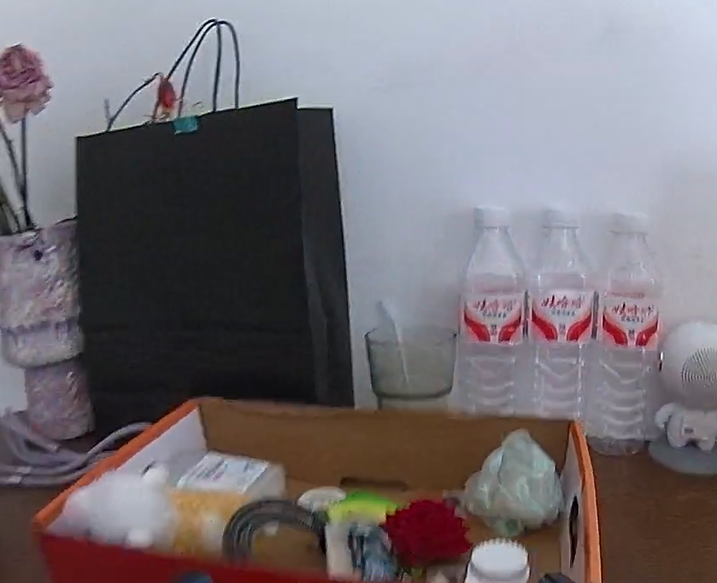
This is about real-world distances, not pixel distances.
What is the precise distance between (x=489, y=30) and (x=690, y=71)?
0.627 feet

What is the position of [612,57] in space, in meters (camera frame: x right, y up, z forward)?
(0.230, 0.229, 0.535)

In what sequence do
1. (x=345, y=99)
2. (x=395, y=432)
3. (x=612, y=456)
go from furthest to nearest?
(x=345, y=99)
(x=612, y=456)
(x=395, y=432)

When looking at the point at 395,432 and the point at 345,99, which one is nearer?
the point at 395,432

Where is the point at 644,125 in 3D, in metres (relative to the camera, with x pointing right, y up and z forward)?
(0.260, 0.166, 0.538)

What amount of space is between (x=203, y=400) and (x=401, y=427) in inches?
6.90

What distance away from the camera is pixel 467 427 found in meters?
0.48

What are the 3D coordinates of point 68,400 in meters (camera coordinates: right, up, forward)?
(-0.321, -0.108, 0.644)

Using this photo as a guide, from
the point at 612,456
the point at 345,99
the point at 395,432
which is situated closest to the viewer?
the point at 395,432

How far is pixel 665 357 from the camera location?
0.52 metres

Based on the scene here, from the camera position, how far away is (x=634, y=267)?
0.53 meters

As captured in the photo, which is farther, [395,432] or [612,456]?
[612,456]

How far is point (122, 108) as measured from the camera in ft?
2.00

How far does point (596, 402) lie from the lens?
54.7 centimetres

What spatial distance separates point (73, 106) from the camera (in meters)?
0.68

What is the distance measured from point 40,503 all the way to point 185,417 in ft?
0.53

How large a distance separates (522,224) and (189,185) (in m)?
0.30

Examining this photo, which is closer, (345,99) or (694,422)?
(694,422)

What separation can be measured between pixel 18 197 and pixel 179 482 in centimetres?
35.3

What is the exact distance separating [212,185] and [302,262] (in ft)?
0.36

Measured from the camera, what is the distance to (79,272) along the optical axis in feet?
1.95

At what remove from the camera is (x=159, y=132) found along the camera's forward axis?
561mm

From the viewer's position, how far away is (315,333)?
0.54m
